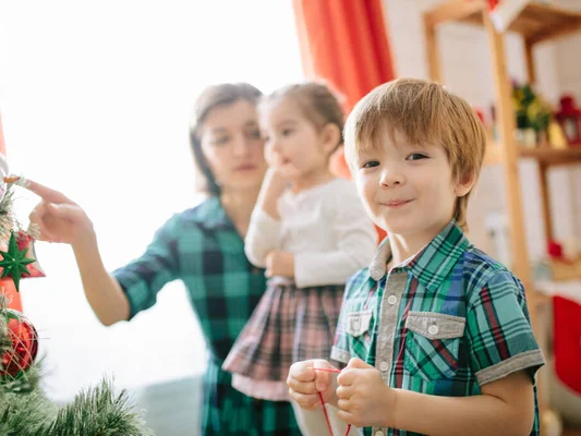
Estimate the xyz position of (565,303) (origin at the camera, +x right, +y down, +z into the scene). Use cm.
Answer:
(101, 31, 204)

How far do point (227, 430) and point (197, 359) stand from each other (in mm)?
451

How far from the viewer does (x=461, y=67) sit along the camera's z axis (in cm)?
250

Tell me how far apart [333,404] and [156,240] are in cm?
59

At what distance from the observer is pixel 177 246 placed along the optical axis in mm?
1237

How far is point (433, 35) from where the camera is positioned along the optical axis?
7.03ft

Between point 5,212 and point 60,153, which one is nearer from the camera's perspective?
point 5,212

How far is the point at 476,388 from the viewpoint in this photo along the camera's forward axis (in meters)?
0.75

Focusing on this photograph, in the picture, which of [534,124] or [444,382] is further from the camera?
[534,124]

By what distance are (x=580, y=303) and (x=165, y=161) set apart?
1590 millimetres

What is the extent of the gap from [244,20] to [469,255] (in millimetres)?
1062

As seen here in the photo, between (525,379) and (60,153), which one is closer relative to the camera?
(525,379)

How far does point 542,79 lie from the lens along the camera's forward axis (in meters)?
2.73

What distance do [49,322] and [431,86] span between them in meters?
1.05

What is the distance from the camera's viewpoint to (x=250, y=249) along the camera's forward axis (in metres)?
1.14

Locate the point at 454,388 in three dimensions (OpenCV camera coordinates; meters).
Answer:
(0.22, 0.23, 0.75)

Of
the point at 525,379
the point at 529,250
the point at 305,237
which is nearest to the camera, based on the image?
the point at 525,379

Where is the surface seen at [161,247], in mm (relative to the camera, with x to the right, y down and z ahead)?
(-281, 65, 1228)

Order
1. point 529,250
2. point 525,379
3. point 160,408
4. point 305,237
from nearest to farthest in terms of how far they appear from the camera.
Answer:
point 525,379 → point 305,237 → point 160,408 → point 529,250

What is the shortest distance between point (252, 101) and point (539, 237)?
194 cm

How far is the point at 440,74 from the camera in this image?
2.13 metres

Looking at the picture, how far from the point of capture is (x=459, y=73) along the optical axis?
97.8 inches

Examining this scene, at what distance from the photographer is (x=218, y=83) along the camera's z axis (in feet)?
4.13
